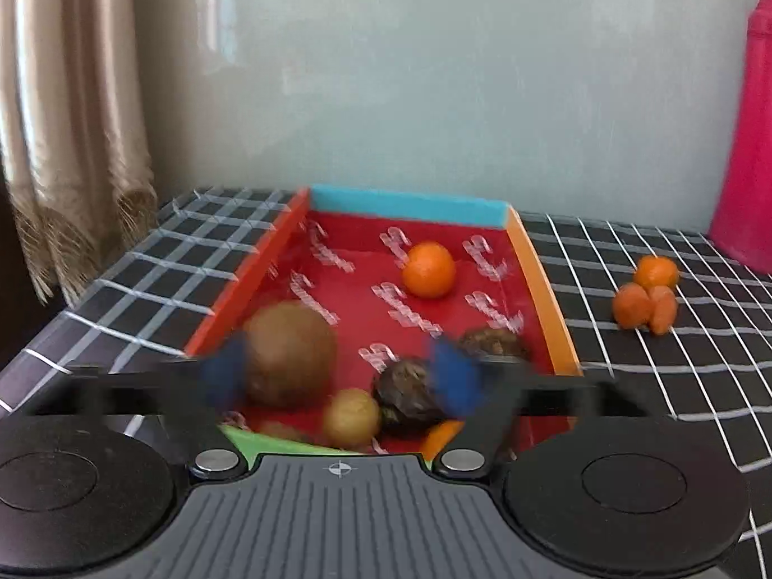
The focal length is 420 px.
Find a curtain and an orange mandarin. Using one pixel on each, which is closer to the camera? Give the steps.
Curtain: at (60, 76), depth ≈ 39.6 cm
Orange mandarin: at (429, 269), depth ≈ 28.9 cm
Compare the depths: 28.9 < 39.6
Closer: orange mandarin
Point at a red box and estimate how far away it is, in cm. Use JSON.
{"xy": [539, 279], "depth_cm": 22.9}
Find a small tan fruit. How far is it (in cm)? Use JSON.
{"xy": [352, 418], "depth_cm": 17.8}
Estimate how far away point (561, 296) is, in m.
0.30
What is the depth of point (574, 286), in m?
0.32
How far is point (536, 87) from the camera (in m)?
0.42
